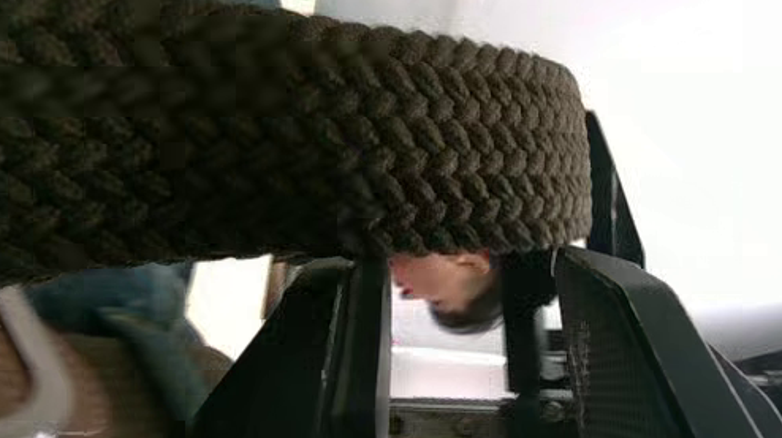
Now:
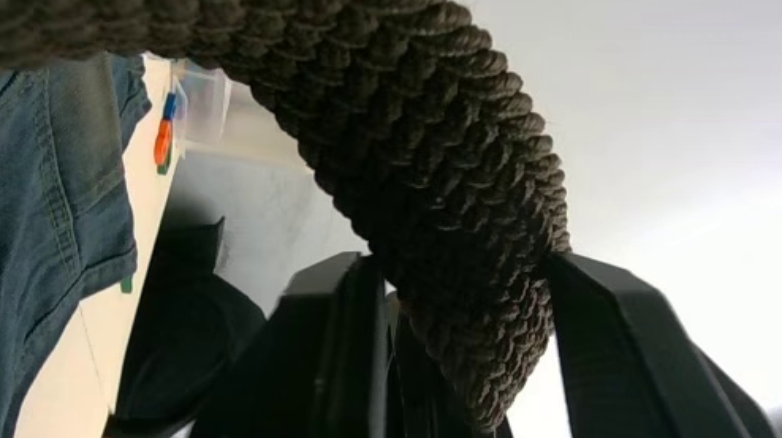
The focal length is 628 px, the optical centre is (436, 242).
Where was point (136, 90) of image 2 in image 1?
out of view
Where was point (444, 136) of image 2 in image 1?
moved
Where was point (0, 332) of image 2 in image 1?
hidden
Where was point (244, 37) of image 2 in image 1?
on the gripper
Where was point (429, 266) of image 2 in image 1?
moved
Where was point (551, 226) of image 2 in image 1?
on the gripper
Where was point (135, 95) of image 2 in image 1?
out of view
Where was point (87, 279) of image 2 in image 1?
hidden
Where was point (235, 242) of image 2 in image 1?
hidden
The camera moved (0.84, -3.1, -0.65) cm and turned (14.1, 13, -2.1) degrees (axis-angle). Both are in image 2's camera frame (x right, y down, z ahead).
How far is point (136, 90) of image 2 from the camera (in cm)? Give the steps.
Match in image 1: out of view, so can't triangulate
Estimated depth ≈ 37.2 cm
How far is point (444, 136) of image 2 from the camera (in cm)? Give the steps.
Match in image 1: it moved, so can't triangulate
Estimated depth ≈ 8.4 cm
